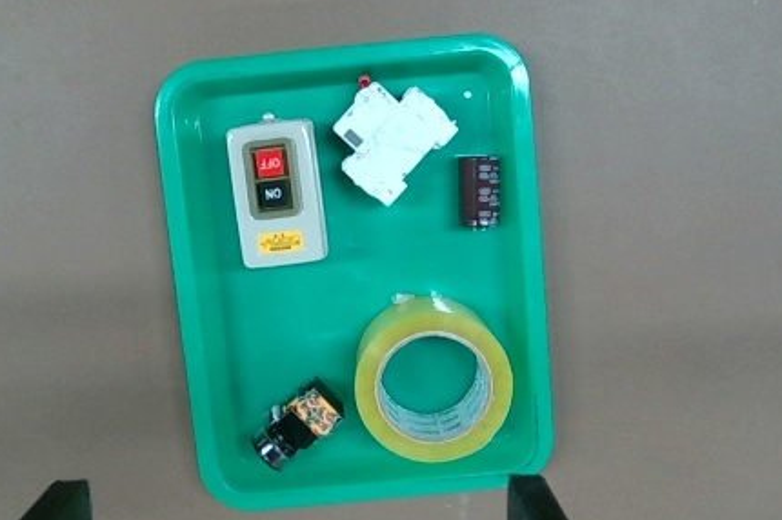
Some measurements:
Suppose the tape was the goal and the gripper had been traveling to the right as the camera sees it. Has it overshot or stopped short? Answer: stopped short
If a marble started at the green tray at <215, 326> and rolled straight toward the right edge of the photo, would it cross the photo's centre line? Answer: yes
